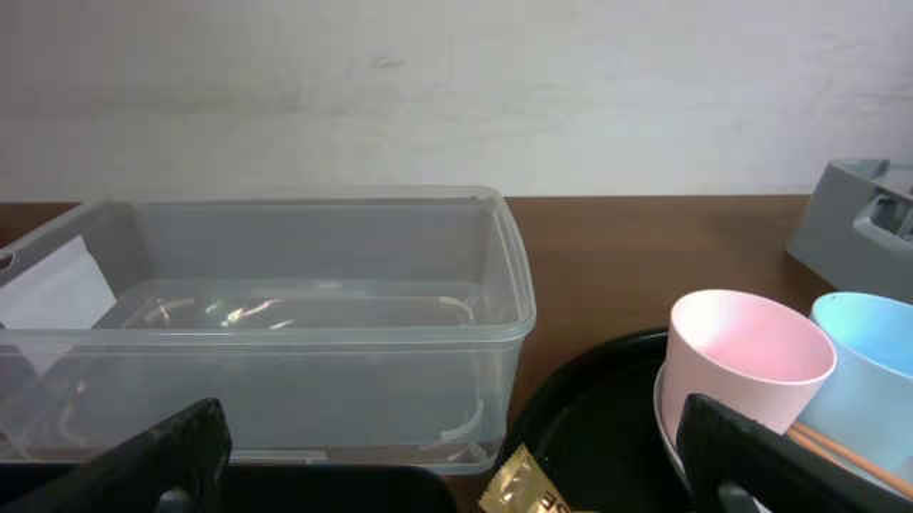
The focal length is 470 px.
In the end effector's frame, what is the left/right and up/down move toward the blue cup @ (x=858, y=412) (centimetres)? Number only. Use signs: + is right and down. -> [+21.5, +11.0]
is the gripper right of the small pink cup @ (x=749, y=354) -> No
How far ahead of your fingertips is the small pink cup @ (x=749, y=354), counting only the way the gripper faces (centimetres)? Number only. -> 15.1
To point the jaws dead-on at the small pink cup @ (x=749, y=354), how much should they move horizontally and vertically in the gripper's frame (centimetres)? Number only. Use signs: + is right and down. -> [+17.5, +10.0]
